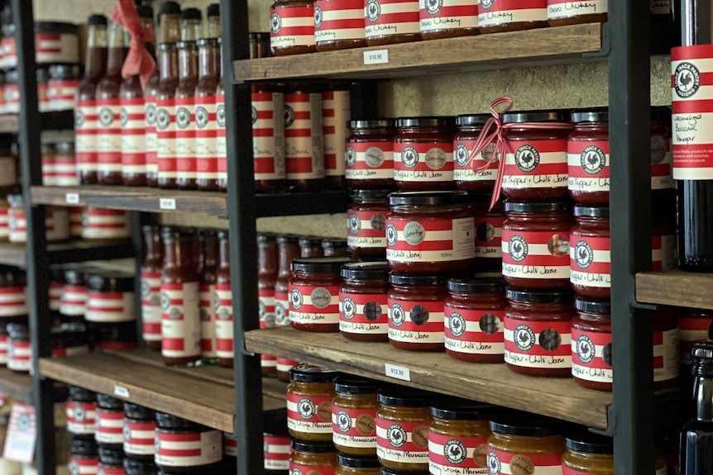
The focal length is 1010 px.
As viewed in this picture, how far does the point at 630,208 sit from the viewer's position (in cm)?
126

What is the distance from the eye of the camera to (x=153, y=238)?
8.48ft

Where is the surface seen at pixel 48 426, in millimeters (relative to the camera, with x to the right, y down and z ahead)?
(-852, 524, 2791)

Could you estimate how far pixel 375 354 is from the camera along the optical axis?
1.66m

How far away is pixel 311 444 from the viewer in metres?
1.86

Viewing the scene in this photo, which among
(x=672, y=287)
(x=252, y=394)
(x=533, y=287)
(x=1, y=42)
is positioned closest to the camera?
(x=672, y=287)

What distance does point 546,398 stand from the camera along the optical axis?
1363 millimetres

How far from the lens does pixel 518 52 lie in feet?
4.50

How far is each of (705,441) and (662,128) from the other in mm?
413

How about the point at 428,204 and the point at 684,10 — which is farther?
the point at 428,204

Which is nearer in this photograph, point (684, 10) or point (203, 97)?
point (684, 10)

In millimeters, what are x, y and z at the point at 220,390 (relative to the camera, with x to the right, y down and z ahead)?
(-301, 339, 2232)

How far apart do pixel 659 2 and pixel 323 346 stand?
2.57 ft

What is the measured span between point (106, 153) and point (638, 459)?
5.51ft

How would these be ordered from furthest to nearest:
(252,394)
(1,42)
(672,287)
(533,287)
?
(1,42) > (252,394) > (533,287) > (672,287)

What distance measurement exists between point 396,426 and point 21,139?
5.08 feet

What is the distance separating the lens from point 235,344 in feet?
6.51

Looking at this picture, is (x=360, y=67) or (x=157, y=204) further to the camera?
(x=157, y=204)

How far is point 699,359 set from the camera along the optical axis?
126 centimetres

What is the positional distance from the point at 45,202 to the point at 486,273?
1435 mm

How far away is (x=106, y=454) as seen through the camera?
2.54 meters

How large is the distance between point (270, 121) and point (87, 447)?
3.84 ft

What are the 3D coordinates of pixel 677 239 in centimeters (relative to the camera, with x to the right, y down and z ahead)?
(43, 0, 136)
